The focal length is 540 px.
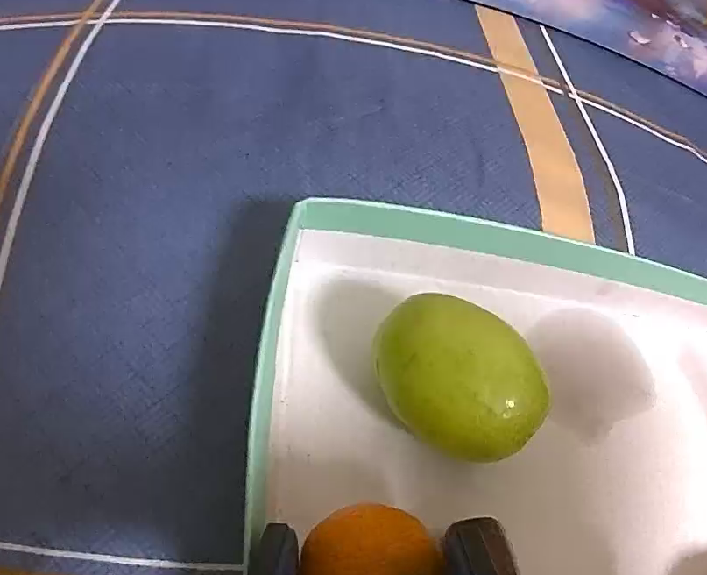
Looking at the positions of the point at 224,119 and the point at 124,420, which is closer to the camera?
the point at 124,420

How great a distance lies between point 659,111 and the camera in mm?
285

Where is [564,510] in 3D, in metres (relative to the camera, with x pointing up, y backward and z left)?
(-0.069, -0.152, -0.068)

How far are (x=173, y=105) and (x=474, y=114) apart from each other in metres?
0.125

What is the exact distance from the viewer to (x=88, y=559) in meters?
0.119

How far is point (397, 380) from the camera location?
135 millimetres

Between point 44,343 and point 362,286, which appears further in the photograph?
point 362,286

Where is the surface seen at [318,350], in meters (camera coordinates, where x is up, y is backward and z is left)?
(-0.019, -0.159, 0.010)

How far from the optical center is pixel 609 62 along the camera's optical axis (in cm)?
29.7

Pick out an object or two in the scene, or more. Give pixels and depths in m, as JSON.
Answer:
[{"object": "blue checked tablecloth", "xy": [8, 307], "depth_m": 0.145}, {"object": "orange", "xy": [369, 574], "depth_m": 0.098}]

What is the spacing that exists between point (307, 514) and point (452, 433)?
4.5cm

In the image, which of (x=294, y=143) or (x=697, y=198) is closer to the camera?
(x=294, y=143)

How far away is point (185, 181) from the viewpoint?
179mm

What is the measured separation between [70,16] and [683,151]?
13.25 inches

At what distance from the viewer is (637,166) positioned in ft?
0.795

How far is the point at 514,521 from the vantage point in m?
0.147

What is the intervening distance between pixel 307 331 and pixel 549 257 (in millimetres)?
84

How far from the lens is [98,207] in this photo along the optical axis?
168 millimetres
